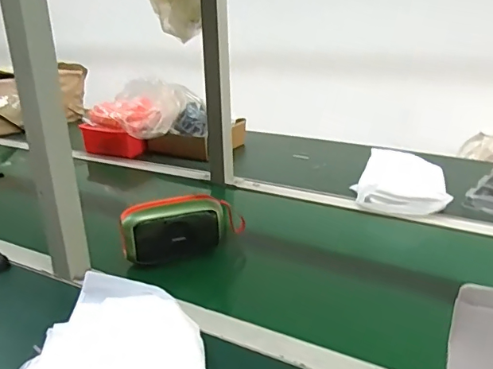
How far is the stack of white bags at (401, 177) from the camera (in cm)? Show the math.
Opposite edges: (352, 185), (451, 201)
Actual size ≈ 22.2 cm
Apparent size = √((451 - 352)² + (201 - 185)²) = 100 px
Focal length ≈ 470 px
Distance from the camera = focal length · actual size / apparent size = 470 · 22.2 / 100 = 104.3 cm
